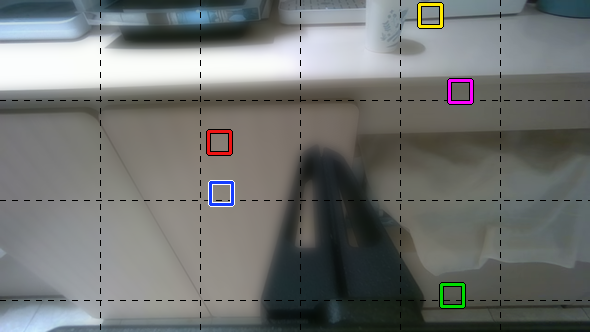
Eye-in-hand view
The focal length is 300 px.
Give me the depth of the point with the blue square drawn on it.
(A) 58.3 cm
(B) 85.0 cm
(A) 58.3 cm
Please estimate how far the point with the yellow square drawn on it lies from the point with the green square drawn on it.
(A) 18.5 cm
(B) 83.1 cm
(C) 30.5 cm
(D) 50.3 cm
(B) 83.1 cm
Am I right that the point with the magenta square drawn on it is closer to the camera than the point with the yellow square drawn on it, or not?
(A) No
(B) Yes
(B) Yes
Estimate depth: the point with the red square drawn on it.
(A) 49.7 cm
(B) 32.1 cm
(A) 49.7 cm
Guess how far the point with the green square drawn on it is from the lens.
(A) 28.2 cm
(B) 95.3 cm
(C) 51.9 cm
(B) 95.3 cm
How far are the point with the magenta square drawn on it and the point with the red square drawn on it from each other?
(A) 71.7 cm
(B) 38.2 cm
(B) 38.2 cm
